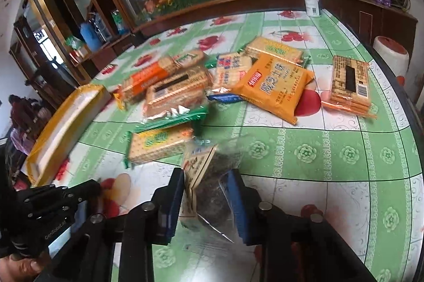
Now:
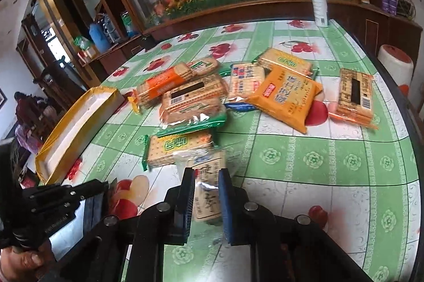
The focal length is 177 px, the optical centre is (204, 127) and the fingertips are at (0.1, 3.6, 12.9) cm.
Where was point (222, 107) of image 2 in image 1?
[204, 99]
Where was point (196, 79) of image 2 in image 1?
[180, 72]
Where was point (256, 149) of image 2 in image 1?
[242, 142]
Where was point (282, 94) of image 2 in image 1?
[269, 82]
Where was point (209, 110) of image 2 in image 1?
[189, 103]
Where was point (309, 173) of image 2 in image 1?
[301, 168]
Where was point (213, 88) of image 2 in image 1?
[198, 80]
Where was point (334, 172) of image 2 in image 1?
[330, 166]
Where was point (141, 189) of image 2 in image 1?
[123, 188]
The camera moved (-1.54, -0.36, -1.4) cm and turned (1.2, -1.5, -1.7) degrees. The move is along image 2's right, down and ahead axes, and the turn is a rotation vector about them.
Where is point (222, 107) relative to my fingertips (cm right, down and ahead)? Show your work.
In image 1: (204, 99)
Lens distortion: small
Corrected for the turn = (204, 99) rotated by (-1.2, 1.5, 1.7) degrees = (209, 103)
Shift in x = 209 - 222 = -13 px
Pixels from centre = 209 - 204 = 5 px
Depth = (focal length * move right - pixels from centre * move ahead) / shift = (177 * (-1.54) - 5 * (-1.4)) / (-13) = (-272.58 - (-7)) / (-13) = -265.58 / (-13) = 20.4 cm
Right of the camera = (x - centre x) * depth / focal length = (222 - 204) * 20.4 / 177 = 2.1 cm
Down from the camera = (y - centre y) * depth / focal length = (107 - 127) * 20.4 / 177 = -2.3 cm
From the fingertips = (right, down, depth) - fingertips = (2.1, -2.3, 20.4) - (0.1, 3.6, 12.9) = (2.0, -5.9, 7.5) cm
Between the fingers? no
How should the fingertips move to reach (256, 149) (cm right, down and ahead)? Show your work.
In image 1: (242, 142)
Lens distortion: too large to triangulate
Depth by eye: about 19.3 cm
Right of the camera: about 5.9 cm
Down from the camera: about 2.5 cm
From the fingertips = (right, down, depth) - fingertips = (5.9, 2.5, 19.3) - (0.1, 3.6, 12.9) = (5.8, -1.1, 6.4) cm
Between the fingers? no
